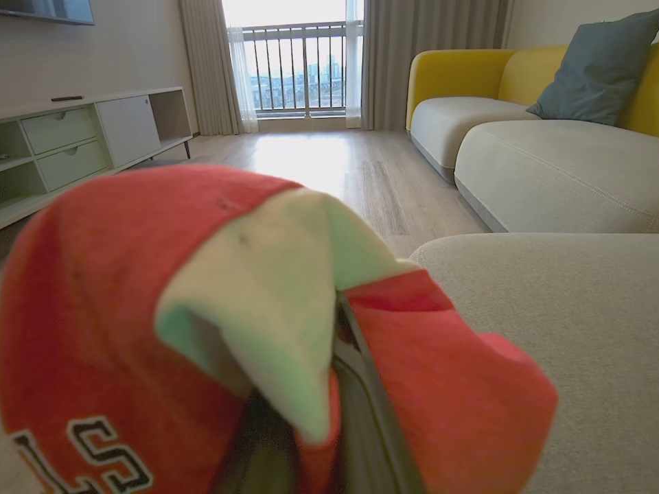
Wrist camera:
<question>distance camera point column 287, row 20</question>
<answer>3.20 m</answer>
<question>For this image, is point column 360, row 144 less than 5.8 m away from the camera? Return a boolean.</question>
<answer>True</answer>
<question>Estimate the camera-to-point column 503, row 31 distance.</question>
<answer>3.02 m</answer>
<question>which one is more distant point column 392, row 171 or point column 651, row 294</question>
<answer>Point column 392, row 171</answer>
